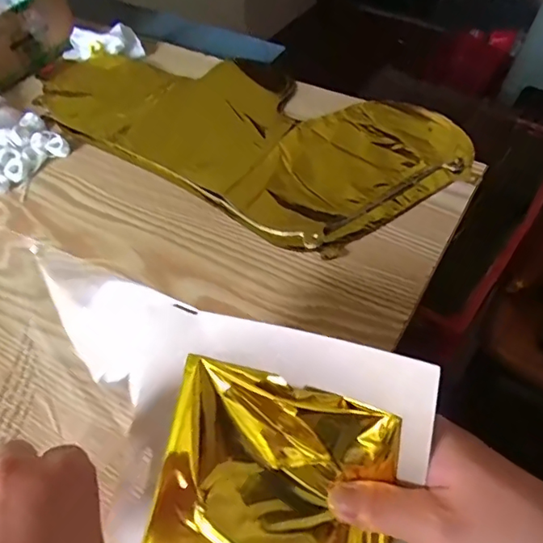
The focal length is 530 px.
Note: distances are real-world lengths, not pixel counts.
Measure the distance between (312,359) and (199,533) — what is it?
105 mm

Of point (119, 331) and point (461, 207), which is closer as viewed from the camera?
point (119, 331)

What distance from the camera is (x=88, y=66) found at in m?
0.601

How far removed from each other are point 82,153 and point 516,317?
0.630m

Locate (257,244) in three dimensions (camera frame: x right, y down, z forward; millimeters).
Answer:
(-12, -22, 433)

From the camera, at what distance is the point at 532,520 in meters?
0.232

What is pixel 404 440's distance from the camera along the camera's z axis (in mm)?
256

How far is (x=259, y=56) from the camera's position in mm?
682

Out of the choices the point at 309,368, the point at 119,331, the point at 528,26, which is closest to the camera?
the point at 309,368

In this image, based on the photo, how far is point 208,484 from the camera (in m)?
0.276

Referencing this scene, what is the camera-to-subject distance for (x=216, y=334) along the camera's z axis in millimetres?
290

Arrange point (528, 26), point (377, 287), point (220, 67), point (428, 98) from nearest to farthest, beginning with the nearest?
point (377, 287) → point (220, 67) → point (428, 98) → point (528, 26)

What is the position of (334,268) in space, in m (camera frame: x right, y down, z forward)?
(0.049, -0.002, 0.413)

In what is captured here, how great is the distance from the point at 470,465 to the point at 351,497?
0.197ft

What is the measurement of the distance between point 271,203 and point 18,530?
0.322 meters

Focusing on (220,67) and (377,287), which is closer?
(377,287)

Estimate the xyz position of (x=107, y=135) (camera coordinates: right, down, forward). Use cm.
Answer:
(-16.5, -13.6, 53.1)

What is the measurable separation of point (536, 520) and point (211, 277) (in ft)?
0.874

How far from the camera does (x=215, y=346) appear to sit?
29.1cm

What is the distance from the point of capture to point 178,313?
0.297 meters

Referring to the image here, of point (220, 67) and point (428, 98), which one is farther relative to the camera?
point (428, 98)

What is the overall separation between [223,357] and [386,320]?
0.142 meters

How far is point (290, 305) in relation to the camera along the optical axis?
394 millimetres
